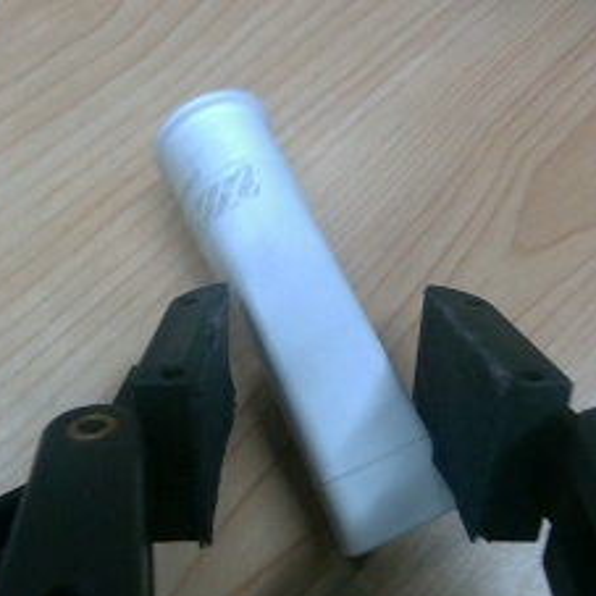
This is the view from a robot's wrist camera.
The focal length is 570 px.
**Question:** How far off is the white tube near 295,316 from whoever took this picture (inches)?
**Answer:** 3.5 inches

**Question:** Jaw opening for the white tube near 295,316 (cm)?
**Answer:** 1.6 centimeters

